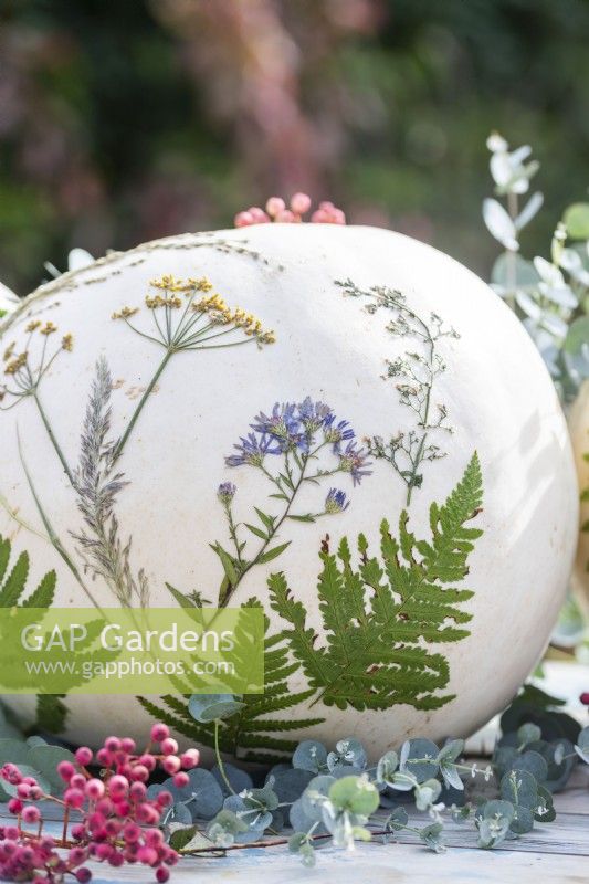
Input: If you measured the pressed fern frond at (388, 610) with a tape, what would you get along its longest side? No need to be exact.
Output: About 13 centimeters.
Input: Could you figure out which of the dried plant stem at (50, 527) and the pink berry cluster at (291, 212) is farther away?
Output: The pink berry cluster is more distant.
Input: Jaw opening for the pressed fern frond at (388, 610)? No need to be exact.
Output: Something like 9 centimeters.
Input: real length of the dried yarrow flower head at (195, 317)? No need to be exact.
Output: It's about 8 centimeters long.
